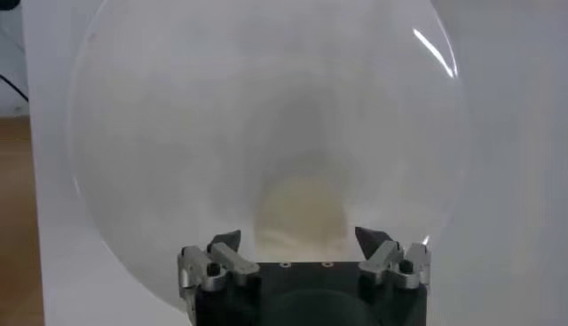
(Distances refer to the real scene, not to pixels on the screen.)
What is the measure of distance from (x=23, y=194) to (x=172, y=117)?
0.93 m

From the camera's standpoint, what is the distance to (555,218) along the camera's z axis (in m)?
0.32

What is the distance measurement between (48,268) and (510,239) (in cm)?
43.3

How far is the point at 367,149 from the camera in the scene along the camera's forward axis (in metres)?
0.26

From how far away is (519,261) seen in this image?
1.048ft

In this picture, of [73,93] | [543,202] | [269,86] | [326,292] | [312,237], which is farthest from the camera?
[543,202]

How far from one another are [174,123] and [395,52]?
19.1cm

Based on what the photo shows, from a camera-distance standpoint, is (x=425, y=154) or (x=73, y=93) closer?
(x=73, y=93)

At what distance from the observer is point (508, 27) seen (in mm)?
284

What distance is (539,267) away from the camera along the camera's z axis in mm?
327

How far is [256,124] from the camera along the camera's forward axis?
236mm

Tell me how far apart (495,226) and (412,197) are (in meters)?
0.12

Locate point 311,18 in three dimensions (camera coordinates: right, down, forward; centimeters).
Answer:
(2.1, -12.1, 23.4)

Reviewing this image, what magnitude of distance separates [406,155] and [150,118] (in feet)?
0.71

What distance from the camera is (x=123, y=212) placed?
0.697ft

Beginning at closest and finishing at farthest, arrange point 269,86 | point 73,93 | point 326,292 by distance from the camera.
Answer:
1. point 326,292
2. point 73,93
3. point 269,86

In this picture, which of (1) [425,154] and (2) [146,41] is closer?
(2) [146,41]

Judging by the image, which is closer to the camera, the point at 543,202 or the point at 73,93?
the point at 73,93

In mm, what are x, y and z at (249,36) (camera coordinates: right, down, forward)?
(-28, -102, 225)

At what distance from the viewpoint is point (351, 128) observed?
0.832 feet

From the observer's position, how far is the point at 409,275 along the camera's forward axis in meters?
0.15

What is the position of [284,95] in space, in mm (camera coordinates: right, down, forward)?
(-2, -60, 238)

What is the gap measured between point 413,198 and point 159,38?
24.8 cm
